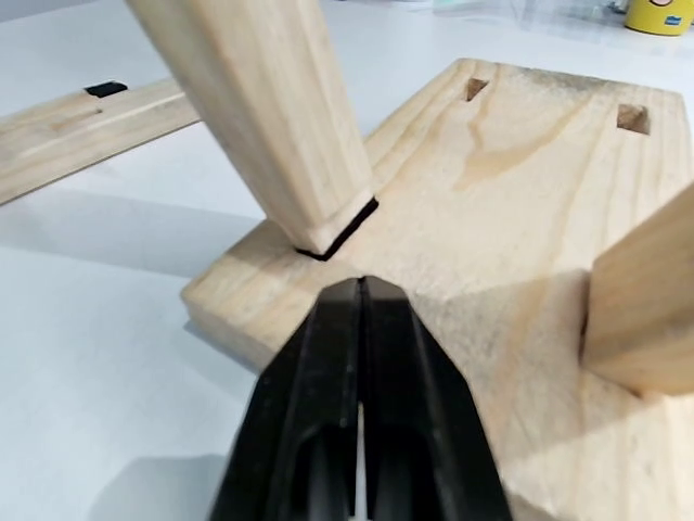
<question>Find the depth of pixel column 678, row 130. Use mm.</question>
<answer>167 mm.</answer>
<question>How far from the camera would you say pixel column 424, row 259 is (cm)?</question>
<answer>11.3 cm.</answer>
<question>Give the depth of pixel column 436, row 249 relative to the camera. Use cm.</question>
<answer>11.6 cm.</answer>
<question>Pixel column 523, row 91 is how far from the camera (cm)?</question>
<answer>19.5 cm.</answer>
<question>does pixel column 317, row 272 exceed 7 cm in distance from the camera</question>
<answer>Yep.</answer>
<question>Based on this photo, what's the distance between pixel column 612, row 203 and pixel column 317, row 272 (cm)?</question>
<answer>12.0 cm.</answer>
